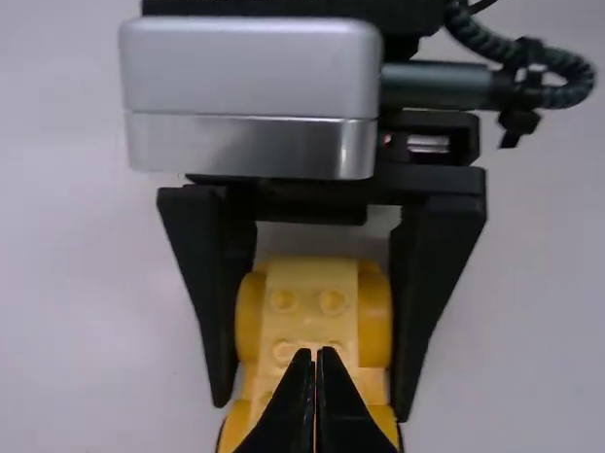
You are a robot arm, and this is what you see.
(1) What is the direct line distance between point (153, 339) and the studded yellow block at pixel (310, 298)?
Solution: The distance is about 0.088m.
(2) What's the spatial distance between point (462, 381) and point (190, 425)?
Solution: 0.111m
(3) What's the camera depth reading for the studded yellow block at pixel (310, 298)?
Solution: Roughly 0.130m.
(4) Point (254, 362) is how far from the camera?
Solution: That's 0.130m.
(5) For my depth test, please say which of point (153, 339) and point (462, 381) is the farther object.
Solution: Looks like point (153, 339).
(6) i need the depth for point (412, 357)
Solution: Maybe 0.125m.
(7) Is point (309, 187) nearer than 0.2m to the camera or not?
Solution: Yes
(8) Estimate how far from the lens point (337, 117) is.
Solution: Estimated at 0.066m.
